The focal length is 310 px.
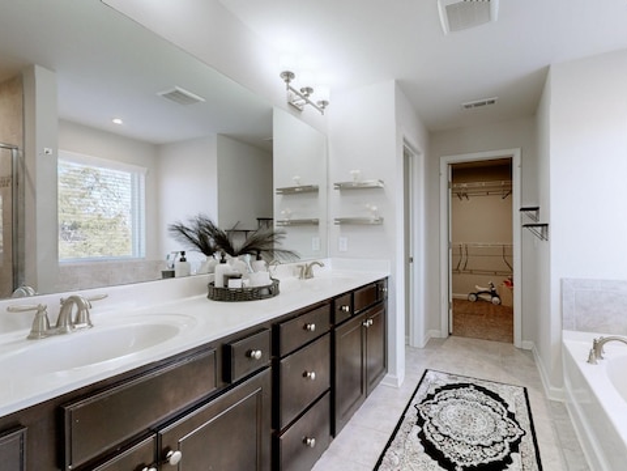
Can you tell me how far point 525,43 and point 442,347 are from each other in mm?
2807

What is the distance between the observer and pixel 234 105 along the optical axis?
1.93m

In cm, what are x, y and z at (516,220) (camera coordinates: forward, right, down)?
(304, 222, -16)

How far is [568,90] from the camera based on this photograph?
202cm

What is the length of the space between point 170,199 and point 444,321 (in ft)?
10.4

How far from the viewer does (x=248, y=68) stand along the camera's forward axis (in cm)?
200

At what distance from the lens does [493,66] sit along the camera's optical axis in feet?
7.02

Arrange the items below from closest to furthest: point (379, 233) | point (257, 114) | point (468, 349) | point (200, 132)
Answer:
1. point (200, 132)
2. point (257, 114)
3. point (379, 233)
4. point (468, 349)

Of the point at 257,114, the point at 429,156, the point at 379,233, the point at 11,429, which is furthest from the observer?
the point at 429,156

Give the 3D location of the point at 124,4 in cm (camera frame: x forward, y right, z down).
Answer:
(140, -77, -96)

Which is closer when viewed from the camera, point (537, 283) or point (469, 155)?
point (537, 283)

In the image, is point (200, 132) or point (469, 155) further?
point (469, 155)

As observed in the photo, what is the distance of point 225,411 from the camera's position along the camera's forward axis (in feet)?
3.49

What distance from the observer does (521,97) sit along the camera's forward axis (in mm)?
2596

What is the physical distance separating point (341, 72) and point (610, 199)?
2.17m

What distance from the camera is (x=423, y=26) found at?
5.89ft

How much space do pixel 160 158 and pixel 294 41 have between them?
1.21m

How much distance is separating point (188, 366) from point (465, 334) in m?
3.50

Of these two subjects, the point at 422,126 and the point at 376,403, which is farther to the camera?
the point at 422,126

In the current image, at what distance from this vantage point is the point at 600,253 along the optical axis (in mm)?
1932

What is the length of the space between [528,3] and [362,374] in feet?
7.86

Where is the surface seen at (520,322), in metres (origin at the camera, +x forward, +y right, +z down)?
(3.02, 2.25, 0.94)

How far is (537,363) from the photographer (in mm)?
2567
